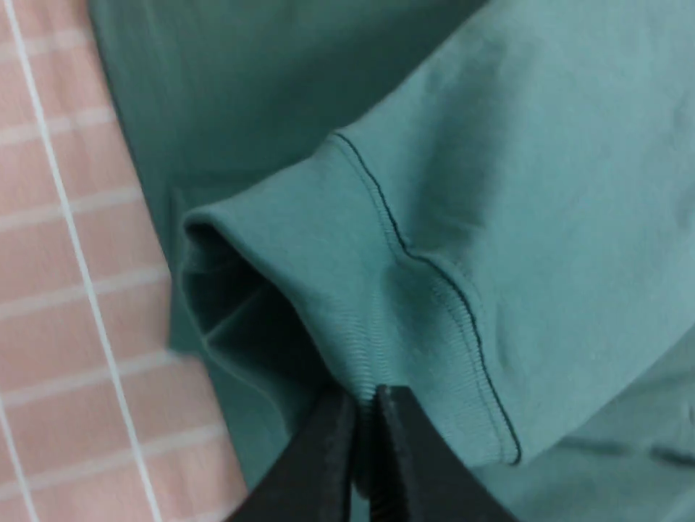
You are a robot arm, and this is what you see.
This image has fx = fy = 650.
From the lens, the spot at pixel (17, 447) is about 10.8in away.
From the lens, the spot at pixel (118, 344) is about 11.2in away.
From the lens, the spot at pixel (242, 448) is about 11.2in away.
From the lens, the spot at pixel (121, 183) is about 11.4in away.
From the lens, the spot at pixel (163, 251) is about 11.4in away.
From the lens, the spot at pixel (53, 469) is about 10.9in away.
